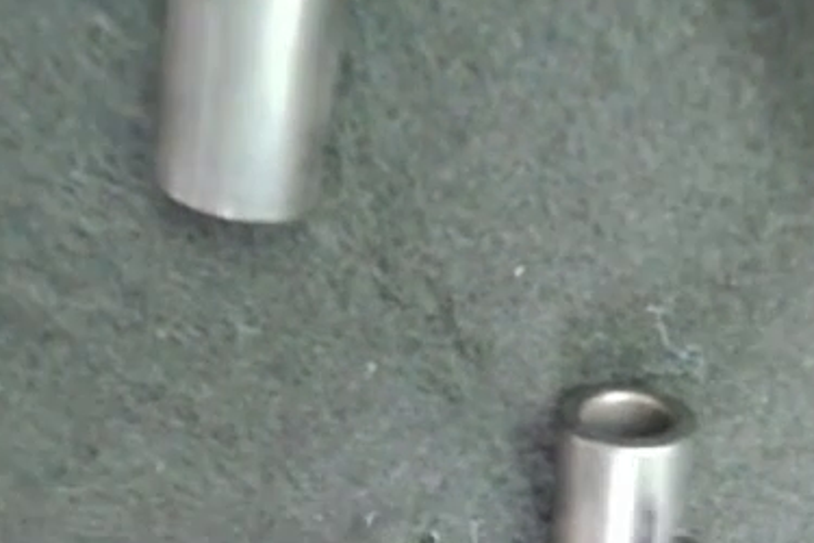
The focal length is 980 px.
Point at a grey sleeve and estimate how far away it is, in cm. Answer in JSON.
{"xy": [624, 522], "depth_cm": 13.3}
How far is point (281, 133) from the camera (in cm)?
11.2
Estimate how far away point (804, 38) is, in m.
0.120
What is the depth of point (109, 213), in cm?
13.5
